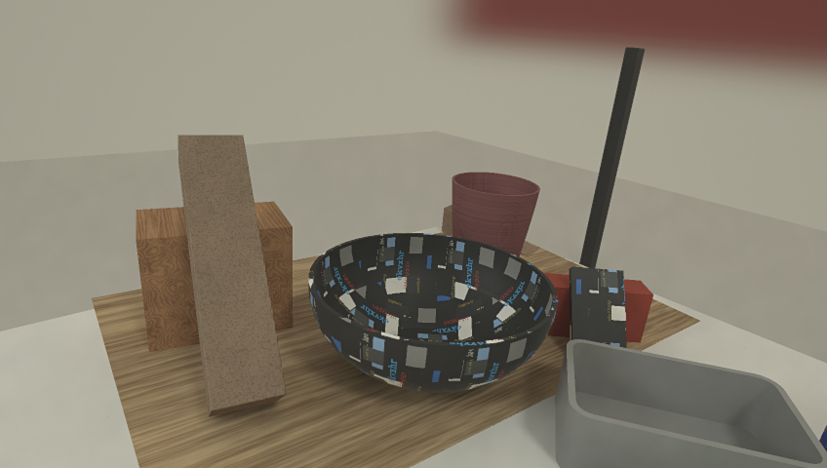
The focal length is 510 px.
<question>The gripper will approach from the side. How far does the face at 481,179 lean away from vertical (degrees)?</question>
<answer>5</answer>
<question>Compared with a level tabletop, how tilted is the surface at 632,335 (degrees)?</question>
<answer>90</answer>
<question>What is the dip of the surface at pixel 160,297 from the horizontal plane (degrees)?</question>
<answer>90</answer>
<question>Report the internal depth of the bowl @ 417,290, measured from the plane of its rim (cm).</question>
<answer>8</answer>
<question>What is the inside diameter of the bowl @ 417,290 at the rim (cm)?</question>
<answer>20</answer>
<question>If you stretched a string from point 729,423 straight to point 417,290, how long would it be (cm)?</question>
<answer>28</answer>
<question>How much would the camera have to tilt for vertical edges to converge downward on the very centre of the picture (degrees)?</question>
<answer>69</answer>
